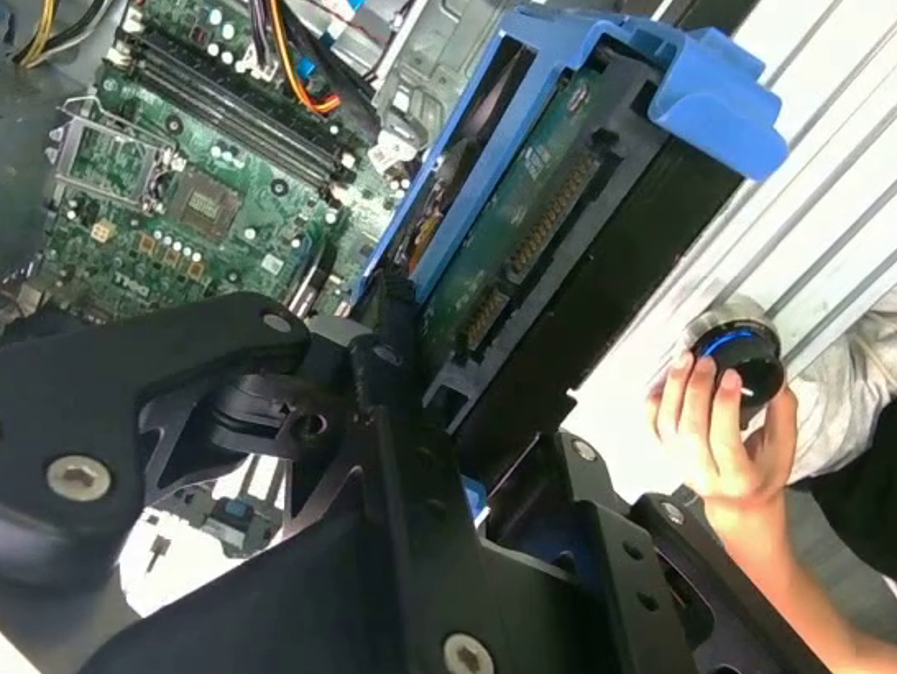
- depth to the processor chip seen at (206, 207) (cm): 43.8
- width across the processor chip seen at (206, 207) (cm): 3.9
